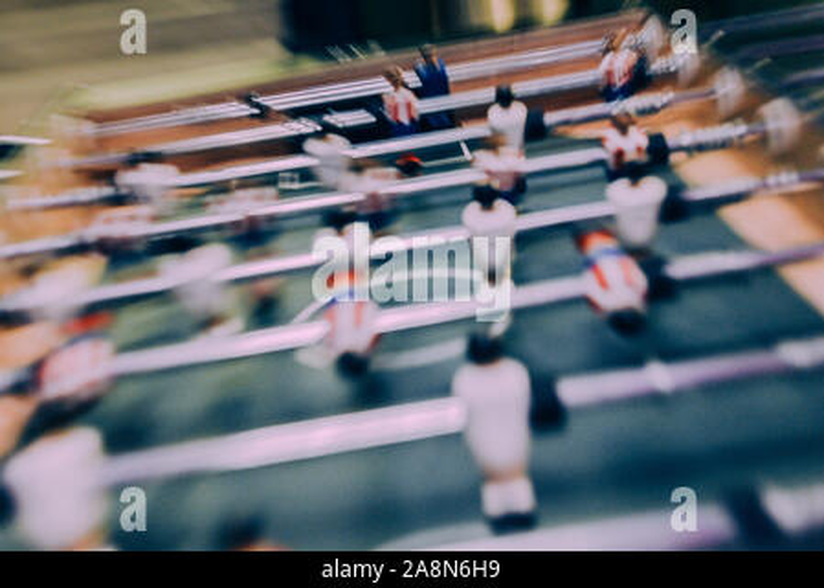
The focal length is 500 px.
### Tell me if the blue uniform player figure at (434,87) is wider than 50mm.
No

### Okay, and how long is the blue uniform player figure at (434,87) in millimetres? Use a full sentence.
In the real world, the longest dimension of the blue uniform player figure at (434,87) is about 94mm.

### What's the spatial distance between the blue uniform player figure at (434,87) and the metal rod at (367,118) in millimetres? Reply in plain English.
Straight-line distance, the blue uniform player figure at (434,87) to the metal rod at (367,118): 81mm.

